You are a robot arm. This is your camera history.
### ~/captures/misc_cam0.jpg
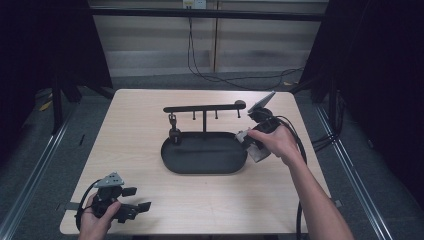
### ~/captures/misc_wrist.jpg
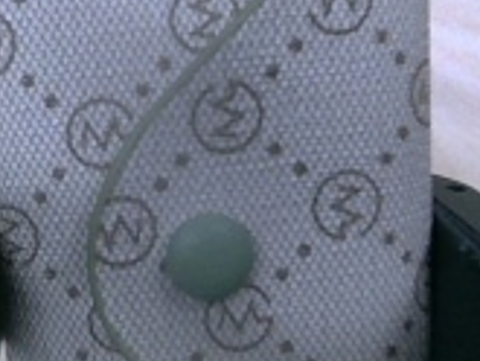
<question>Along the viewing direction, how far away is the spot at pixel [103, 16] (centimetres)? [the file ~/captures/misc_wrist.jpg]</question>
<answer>6.9 cm</answer>
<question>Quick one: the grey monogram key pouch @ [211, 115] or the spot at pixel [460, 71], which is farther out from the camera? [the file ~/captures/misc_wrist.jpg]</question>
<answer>the spot at pixel [460, 71]</answer>
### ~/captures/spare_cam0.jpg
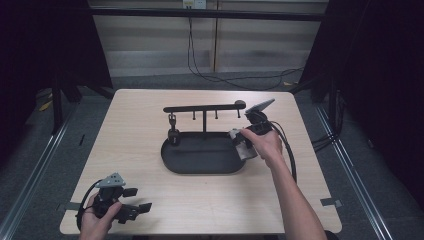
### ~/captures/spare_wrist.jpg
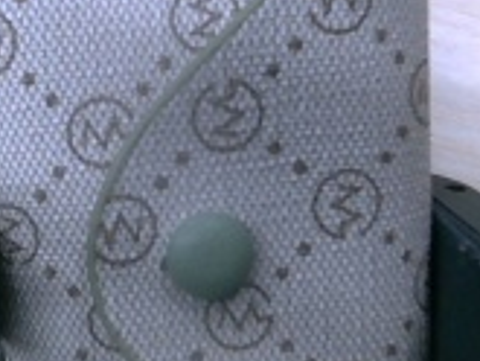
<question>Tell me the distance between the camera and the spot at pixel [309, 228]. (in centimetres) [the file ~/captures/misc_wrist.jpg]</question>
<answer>7.7 cm</answer>
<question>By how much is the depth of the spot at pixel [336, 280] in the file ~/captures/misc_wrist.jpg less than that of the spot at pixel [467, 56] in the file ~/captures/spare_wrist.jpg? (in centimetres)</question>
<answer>8.2 cm</answer>
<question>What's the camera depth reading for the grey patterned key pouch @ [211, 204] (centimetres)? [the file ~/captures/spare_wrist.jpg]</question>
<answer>7.4 cm</answer>
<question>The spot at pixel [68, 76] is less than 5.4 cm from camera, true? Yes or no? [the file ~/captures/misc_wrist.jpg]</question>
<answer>no</answer>
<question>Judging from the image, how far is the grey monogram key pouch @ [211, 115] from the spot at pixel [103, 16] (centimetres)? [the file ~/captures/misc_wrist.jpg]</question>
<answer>1.6 cm</answer>
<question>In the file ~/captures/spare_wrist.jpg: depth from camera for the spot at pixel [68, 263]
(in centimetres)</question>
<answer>7.4 cm</answer>
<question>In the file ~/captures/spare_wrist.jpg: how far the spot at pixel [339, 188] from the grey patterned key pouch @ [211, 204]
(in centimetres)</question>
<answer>1.5 cm</answer>
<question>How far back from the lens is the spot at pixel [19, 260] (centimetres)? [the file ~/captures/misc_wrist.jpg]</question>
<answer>7.6 cm</answer>
